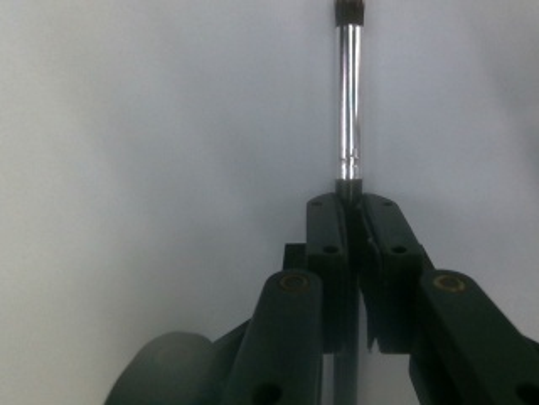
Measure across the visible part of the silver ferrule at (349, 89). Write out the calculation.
Physical size ≈ 4.1 cm
Edge pixels: (349, 24), (349, 179)
Size in pixels = 179 − 24 = 155 px
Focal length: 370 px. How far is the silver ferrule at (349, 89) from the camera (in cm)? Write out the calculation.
Depth = focal length × physical size / size in pixels = 370 × 4.1 / 155 = 9.8 cm
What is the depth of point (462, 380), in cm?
4.9
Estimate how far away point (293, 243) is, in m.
0.107
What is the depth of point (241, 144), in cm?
10.5
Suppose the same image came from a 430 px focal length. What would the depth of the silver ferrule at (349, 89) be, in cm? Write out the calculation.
Depth = focal length × physical size / size in pixels = 430 × 4.1 / 155 = 11.4 cm
